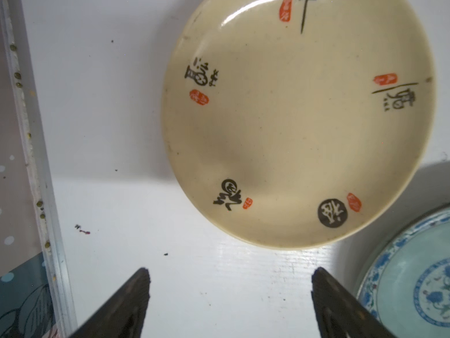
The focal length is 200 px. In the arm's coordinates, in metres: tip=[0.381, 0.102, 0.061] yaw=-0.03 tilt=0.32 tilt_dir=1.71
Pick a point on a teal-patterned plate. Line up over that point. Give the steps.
Teal-patterned plate: at (439, 282)
Going straight down, the gripper lands at: (231, 228)
Offset right in the picture: about 0.147 m
Offset up in the picture: about -0.032 m
Picture right, in the arm's axes = (cos(yaw), sin(yaw)) = (cos(-0.03), sin(-0.03)) = (1.000, -0.030)
Picture up, in the arm's axes = (-sin(yaw), cos(yaw)) = (0.030, 1.000)
Move = offset right * picture right + offset up * picture up = 0.147 * (1.000, -0.030) + (-0.032) * (0.030, 1.000) = (0.146, -0.036) m
New position = tip + move = (0.381, 0.102) + (0.146, -0.036) = (0.527, 0.066) m
Distance to move = sqrt(0.146^2 + (-0.036)^2) = 0.150 m
Already lined up (within 0.02 m)? 0.150 >= 0.02, so no
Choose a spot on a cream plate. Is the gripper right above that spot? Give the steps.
Cream plate: at (298, 122)
Going straight down, the gripper lands at: (231, 228)
Offset right in the picture: about 0.044 m
Offset up in the picture: about 0.071 m
Picture right, in the arm's axes = (cos(yaw), sin(yaw)) = (cos(-0.03), sin(-0.03)) = (1.000, -0.030)
Picture up, in the arm's axes = (-sin(yaw), cos(yaw)) = (0.030, 1.000)
Move = offset right * picture right + offset up * picture up = 0.044 * (1.000, -0.030) + 0.071 * (0.030, 1.000) = (0.046, 0.070) m
New position = tip + move = (0.381, 0.102) + (0.046, 0.070) = (0.427, 0.172) m
Distance to move = sqrt(0.046^2 + 0.070^2) = 0.084 m
Lined up (within 0.02 m)? 0.084 >= 0.02, so no
